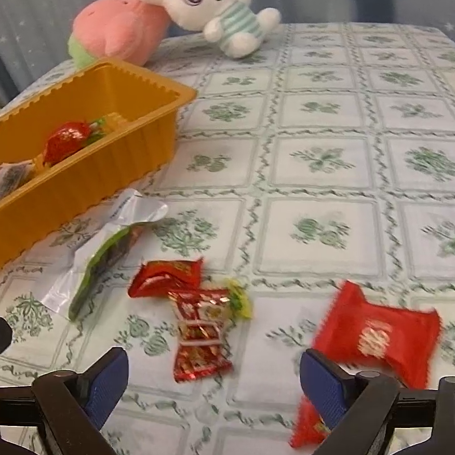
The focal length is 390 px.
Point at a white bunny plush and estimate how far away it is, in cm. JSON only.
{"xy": [201, 2], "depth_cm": 44.5}
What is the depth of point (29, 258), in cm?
31.0
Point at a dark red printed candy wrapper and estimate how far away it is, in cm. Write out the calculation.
Location: (155, 279)
Opposite edges: (133, 280), (201, 277)
Size in pixels = sqrt((201 - 133)^2 + (280 - 277)^2) = 68 px
Real size ≈ 4.4 cm
Depth = focal length * real size / size in pixels = 390 * 4.4 / 68 = 25.2 cm
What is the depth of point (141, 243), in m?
0.291
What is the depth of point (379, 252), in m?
0.239
